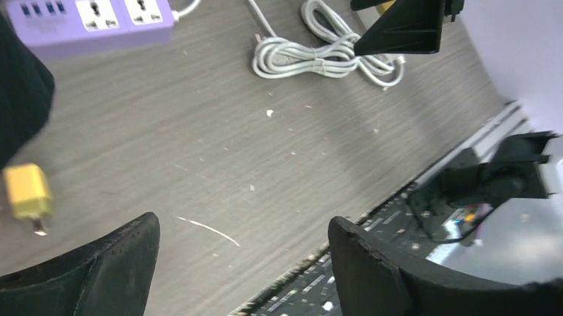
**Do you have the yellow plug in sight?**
Yes

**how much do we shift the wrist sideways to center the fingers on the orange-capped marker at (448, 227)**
I don't see the orange-capped marker anywhere in the frame.

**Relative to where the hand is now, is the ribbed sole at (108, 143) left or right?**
I don't see any ribbed sole in this image.

